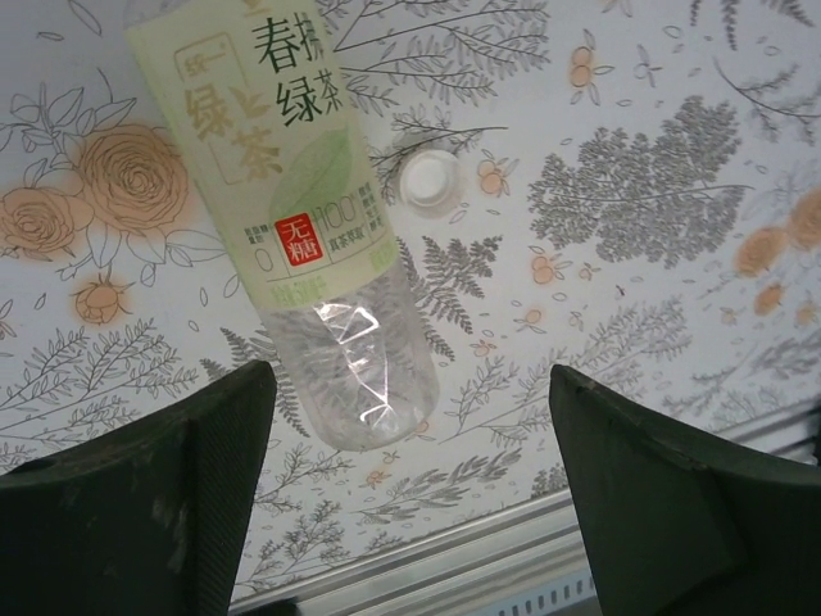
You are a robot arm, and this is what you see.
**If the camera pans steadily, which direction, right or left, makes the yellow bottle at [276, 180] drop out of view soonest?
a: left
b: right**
b

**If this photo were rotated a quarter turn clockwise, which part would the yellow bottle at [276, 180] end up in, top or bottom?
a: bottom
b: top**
b

